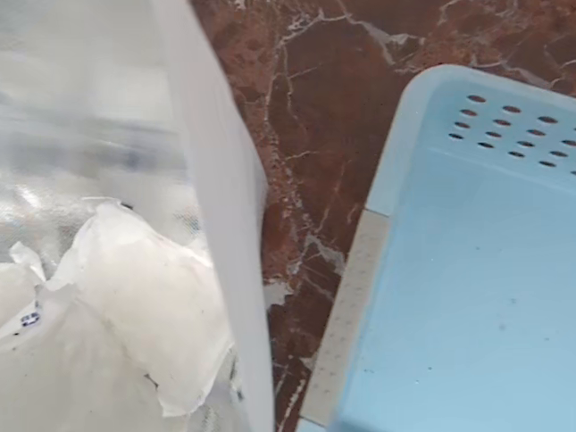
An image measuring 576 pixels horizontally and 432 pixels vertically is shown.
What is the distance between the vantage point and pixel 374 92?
33.9 centimetres

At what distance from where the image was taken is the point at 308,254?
0.330 meters

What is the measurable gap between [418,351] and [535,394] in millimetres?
58

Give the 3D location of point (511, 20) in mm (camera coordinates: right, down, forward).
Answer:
(124, -103, 337)

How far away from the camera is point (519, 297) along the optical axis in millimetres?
315

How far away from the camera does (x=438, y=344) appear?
0.315 meters

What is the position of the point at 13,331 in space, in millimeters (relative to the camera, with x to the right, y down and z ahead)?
(-115, 44, 251)

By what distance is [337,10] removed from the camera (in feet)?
1.142

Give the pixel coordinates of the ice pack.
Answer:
(77,367)

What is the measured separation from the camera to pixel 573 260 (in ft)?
1.032

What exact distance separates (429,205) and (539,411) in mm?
107

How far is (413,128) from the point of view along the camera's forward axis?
250mm

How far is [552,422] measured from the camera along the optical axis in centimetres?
30.5
